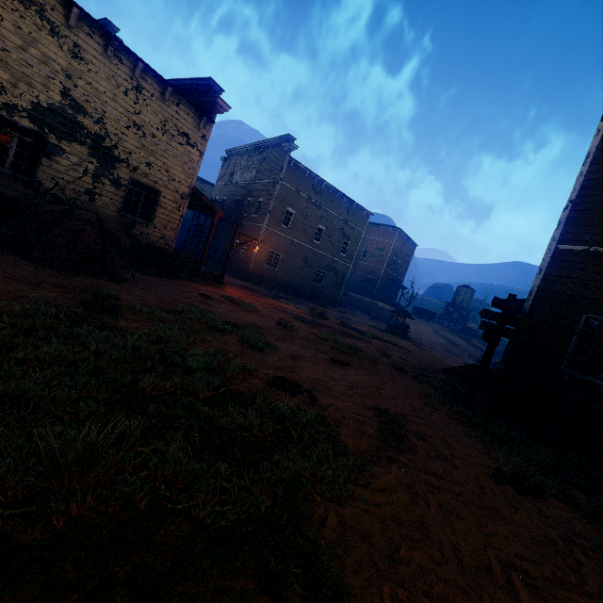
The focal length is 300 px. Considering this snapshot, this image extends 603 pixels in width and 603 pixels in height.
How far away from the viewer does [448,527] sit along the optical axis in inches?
116

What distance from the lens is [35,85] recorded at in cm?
879

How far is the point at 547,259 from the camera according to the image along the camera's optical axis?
8.41m

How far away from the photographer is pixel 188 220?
45.2m

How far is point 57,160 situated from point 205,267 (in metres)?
16.3

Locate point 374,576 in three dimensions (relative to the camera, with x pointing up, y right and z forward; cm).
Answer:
(-194, 52, 213)

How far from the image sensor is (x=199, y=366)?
432 centimetres

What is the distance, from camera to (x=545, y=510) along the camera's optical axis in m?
3.88

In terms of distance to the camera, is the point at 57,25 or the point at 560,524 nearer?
the point at 560,524

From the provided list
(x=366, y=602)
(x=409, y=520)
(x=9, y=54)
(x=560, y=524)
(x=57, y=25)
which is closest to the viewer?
(x=366, y=602)

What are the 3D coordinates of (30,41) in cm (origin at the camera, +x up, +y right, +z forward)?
(726, -757, 843)

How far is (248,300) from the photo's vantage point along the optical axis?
14.8 metres

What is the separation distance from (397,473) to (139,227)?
1307 centimetres

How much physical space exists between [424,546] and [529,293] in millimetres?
8425

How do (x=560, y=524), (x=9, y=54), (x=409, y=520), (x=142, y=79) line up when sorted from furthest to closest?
(x=142, y=79) → (x=9, y=54) → (x=560, y=524) → (x=409, y=520)

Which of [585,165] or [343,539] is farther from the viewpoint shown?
[585,165]

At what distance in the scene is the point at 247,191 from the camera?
29.4 m

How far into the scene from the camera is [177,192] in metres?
13.5

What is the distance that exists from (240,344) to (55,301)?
11.6 ft

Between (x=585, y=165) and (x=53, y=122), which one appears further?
(x=53, y=122)

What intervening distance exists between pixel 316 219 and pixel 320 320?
1492 centimetres

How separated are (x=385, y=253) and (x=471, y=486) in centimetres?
4298

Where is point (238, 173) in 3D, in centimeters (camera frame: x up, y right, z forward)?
(1345, -660, 3177)
